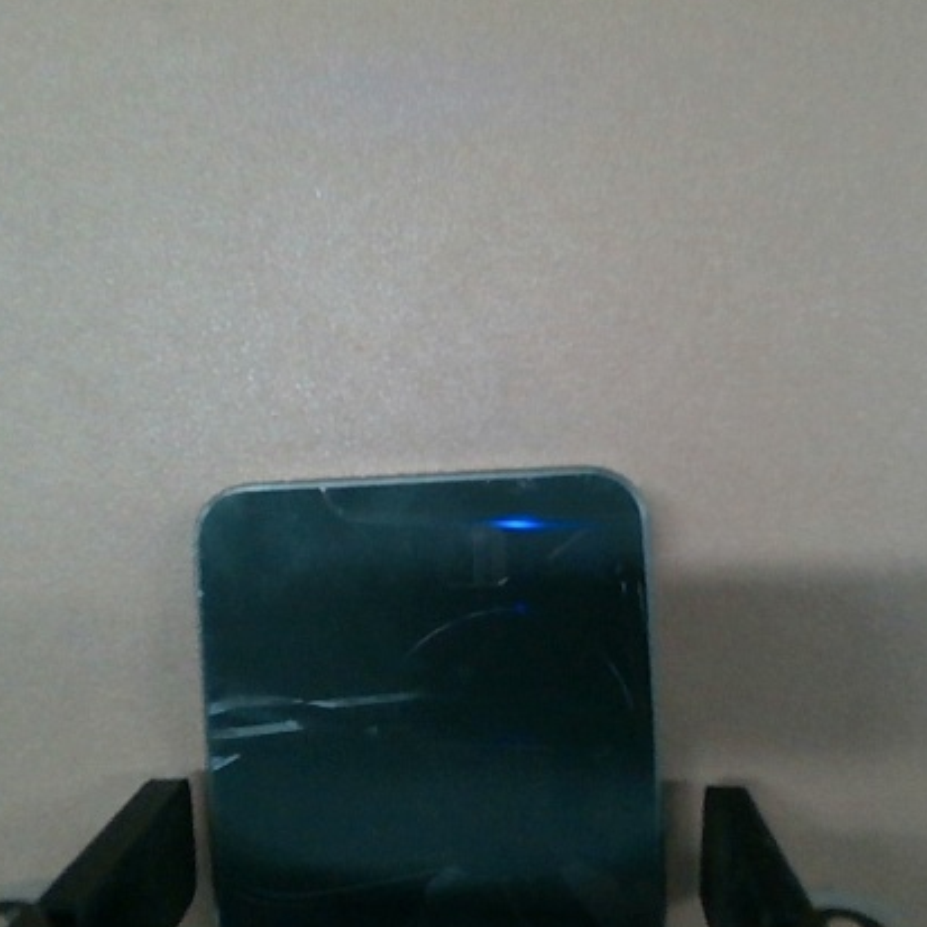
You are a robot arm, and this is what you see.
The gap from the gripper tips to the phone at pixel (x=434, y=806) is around three centimetres.
